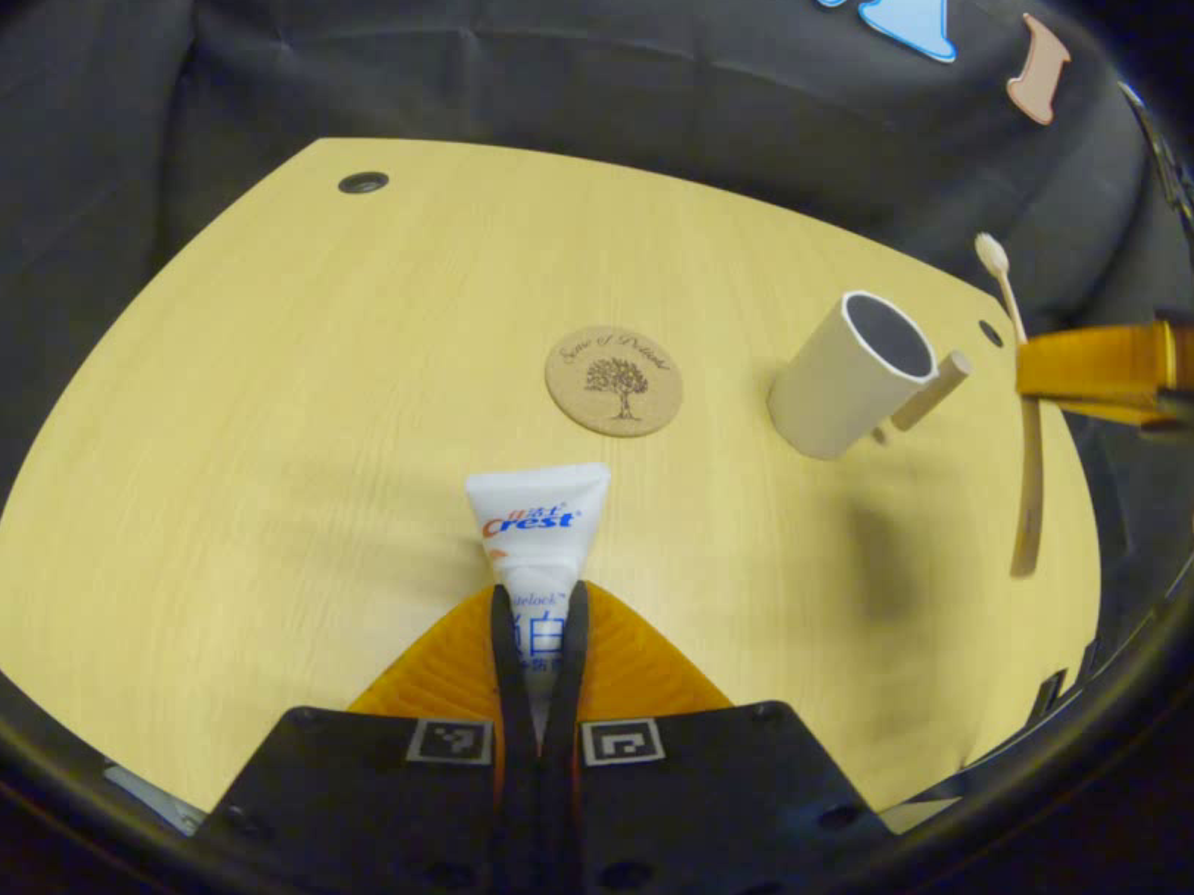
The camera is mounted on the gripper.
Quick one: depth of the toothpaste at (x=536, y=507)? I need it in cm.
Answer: That's 15.0 centimetres.
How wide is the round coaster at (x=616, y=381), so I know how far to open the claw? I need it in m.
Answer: Around 0.107 metres, I'd say.
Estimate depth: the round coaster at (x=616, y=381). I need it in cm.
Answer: 34.6 centimetres.
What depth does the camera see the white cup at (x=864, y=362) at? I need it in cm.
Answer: It's roughly 25.0 centimetres from the lens.
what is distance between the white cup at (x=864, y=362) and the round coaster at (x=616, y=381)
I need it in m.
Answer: Just about 0.180 metres.
